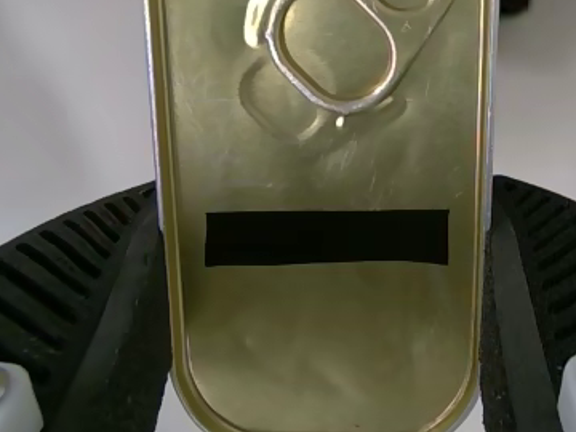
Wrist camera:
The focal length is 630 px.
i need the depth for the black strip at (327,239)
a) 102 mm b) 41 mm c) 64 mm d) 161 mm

a)

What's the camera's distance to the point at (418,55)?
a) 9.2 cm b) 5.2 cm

a)

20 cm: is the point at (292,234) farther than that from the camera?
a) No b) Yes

a)

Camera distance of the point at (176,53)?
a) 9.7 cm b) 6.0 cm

a)

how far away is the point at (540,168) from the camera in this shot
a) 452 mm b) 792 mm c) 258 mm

c)

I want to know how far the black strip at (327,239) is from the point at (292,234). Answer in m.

0.006 m.

